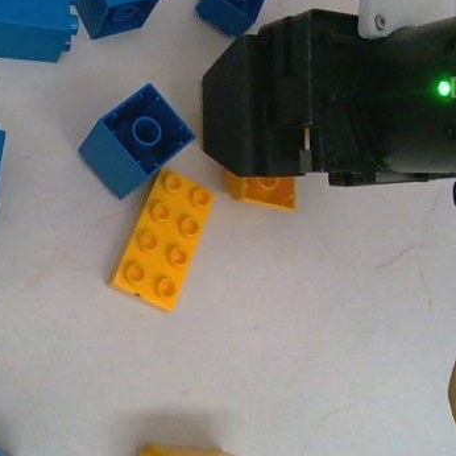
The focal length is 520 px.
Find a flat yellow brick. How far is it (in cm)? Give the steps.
Position in the image: (165, 239)
Edges: (141, 298), (190, 180)
Size in the image = √((190 − 141)² + (298 − 180)²) = 128 px
Actual size ≈ 6.2 cm
Depth = focal length × actual size / size in the image = 520 × 6.2 / 128 = 25.2 cm
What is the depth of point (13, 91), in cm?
24.3
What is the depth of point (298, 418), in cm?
25.7
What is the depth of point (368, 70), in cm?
19.3
